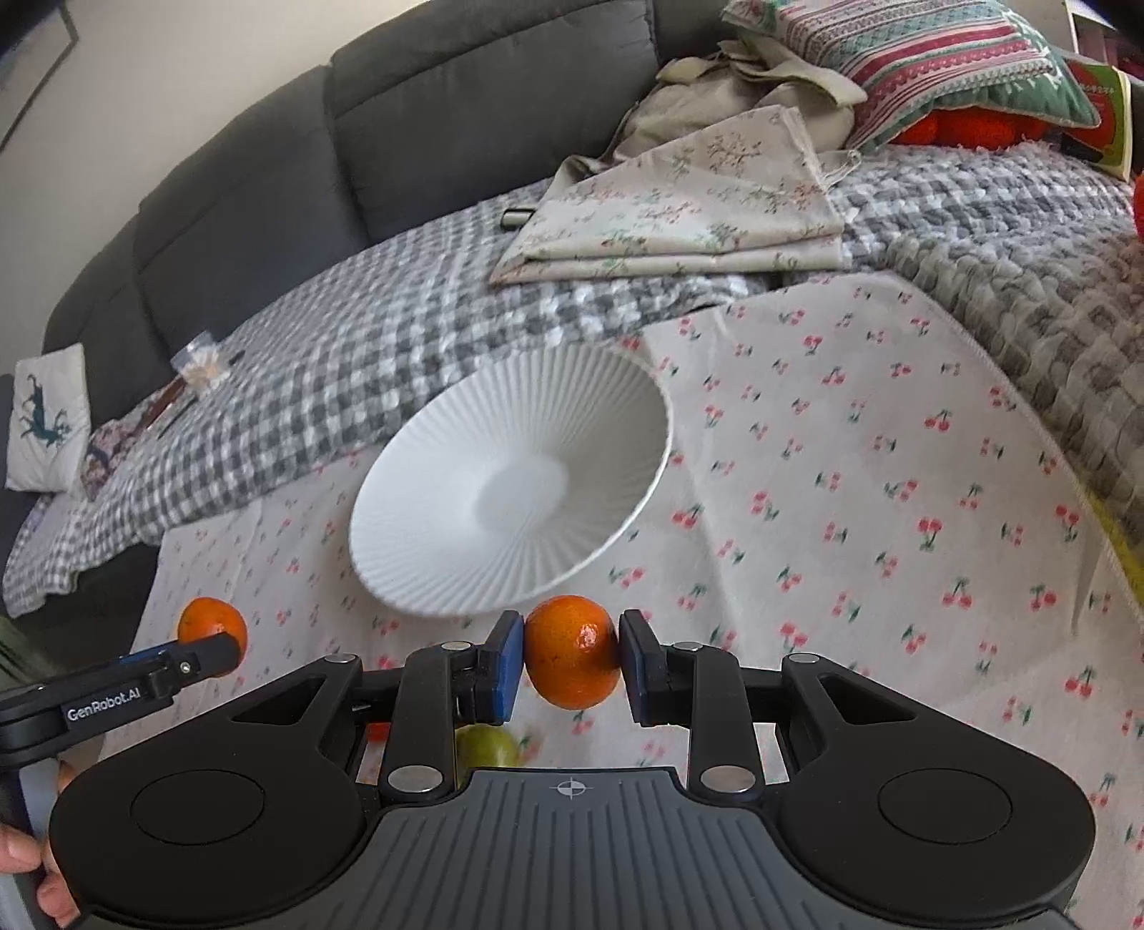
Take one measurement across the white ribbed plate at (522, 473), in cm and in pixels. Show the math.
True size ≈ 21.0 cm
Edges: (361, 581), (657, 383)
Size in pixels = √((657 - 361)² + (581 - 383)²) = 356 px
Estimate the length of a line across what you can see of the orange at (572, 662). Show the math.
True size ≈ 3.0 cm
Edges: (572, 595), (572, 710)
Size in pixels = 710 - 595 = 115 px
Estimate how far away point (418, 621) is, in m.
0.313
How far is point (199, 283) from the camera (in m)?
0.859
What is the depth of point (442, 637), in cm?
30.0
